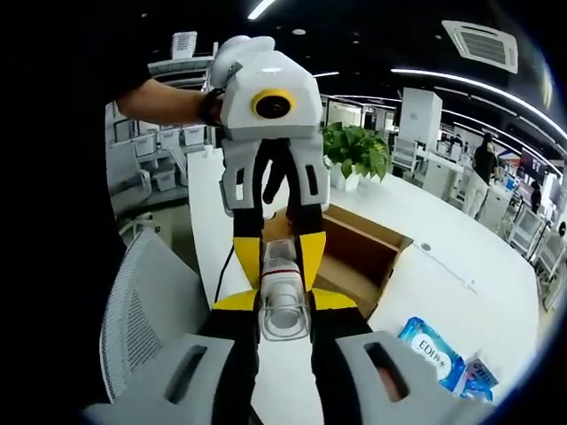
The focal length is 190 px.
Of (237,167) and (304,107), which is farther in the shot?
(237,167)

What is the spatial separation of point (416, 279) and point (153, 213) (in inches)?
102.35

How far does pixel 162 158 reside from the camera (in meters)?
2.31

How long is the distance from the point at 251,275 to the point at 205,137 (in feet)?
8.08

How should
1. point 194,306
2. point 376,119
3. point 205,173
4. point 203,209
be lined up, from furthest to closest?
point 376,119, point 205,173, point 203,209, point 194,306

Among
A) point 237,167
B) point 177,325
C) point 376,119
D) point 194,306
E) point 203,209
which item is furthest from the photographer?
point 376,119

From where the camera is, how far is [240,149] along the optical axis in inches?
5.88

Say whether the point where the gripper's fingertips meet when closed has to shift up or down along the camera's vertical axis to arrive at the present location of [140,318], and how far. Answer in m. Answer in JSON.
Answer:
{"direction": "down", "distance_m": 0.082}

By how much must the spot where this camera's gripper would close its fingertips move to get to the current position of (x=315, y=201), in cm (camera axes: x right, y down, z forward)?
(1.3, -6.2, 1.6)

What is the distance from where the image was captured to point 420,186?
8.768ft

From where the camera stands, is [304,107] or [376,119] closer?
[304,107]

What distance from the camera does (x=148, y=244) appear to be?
25.0 centimetres

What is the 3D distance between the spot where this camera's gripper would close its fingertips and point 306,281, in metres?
0.006

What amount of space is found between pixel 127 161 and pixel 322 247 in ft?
7.02

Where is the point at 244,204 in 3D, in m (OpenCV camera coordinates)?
(-0.030, -0.004, 0.142)

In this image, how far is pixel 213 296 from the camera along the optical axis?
1.049 feet

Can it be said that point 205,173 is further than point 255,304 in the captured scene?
Yes

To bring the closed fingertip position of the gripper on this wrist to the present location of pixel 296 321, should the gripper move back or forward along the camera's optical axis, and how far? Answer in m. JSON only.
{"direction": "back", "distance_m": 0.043}

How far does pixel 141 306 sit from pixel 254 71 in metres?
0.28

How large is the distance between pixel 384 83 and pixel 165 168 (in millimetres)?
5478

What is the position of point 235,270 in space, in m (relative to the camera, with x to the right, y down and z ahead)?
(-0.108, 0.134, 0.386)

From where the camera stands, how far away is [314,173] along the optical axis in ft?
0.49

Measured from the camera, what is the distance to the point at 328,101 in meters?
5.11

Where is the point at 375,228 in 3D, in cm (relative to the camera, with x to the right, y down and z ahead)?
(25.9, 5.5, 48.7)

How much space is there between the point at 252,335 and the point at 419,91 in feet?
18.37

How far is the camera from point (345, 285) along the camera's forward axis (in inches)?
13.91

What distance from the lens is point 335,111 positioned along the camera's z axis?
5166 millimetres
